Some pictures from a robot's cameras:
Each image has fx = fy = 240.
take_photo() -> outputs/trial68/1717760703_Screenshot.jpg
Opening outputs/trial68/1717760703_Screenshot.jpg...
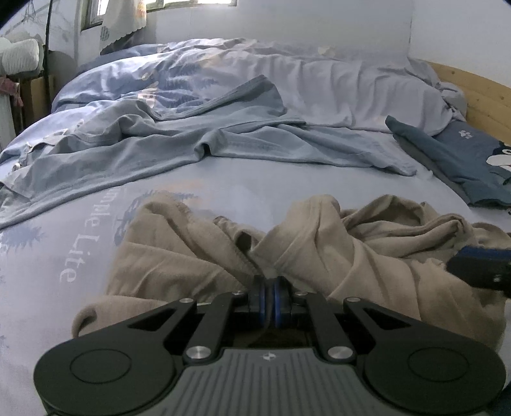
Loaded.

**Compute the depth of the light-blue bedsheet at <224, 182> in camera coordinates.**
314 millimetres

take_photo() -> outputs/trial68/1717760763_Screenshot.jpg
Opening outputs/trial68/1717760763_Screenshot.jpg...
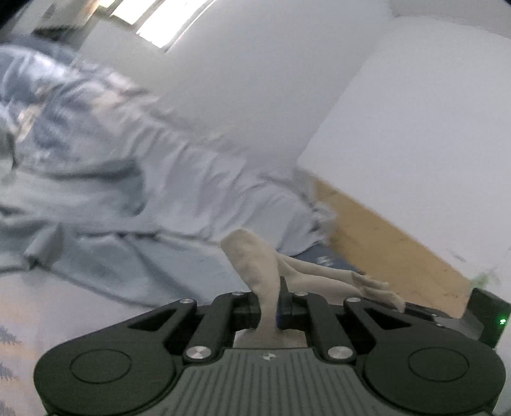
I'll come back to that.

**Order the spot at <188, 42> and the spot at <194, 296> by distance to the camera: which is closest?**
The spot at <194, 296>

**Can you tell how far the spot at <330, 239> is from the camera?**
1220 millimetres

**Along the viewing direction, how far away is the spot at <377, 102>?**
1348 millimetres

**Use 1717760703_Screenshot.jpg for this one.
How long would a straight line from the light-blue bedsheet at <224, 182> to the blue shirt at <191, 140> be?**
127 millimetres

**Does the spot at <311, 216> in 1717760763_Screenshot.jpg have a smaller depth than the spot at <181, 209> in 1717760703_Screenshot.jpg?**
Nope

